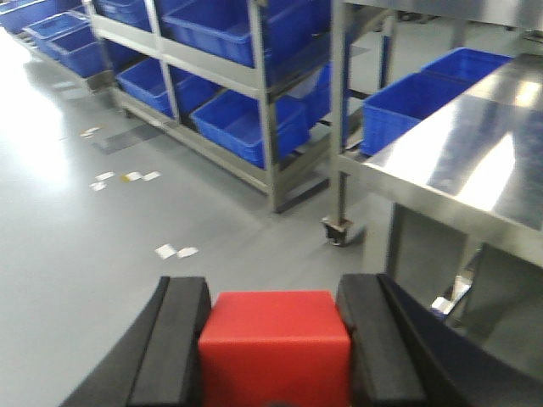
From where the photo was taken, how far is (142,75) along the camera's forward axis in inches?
88.95

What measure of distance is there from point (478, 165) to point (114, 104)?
2474mm

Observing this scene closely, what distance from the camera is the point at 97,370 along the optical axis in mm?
78

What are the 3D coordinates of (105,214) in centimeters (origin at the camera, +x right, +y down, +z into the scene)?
(-68.9, 9.9, 173.8)

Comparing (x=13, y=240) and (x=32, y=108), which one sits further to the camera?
(x=32, y=108)

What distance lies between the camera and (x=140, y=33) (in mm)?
1851

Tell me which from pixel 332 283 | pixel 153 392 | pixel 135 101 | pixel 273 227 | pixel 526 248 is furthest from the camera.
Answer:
pixel 135 101

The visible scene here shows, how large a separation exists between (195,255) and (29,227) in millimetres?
724

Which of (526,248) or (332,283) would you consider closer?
(526,248)

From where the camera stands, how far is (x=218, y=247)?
1548mm

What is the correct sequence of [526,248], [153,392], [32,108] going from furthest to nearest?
[32,108] > [526,248] > [153,392]

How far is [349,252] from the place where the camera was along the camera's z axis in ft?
4.910

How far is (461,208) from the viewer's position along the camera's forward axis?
18.26 inches

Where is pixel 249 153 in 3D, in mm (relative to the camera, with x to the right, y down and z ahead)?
(-90, -143, 1613)

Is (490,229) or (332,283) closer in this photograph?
(490,229)

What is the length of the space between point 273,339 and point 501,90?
0.744m

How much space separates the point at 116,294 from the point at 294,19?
1.102 m

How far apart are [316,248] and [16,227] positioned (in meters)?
1.205

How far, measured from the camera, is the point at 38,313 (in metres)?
1.340

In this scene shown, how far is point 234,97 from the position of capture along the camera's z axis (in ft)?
6.317

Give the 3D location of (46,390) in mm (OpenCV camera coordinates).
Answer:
(-607, 538, 1130)

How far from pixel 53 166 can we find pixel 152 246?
862mm

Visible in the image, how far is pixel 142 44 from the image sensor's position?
1.880m
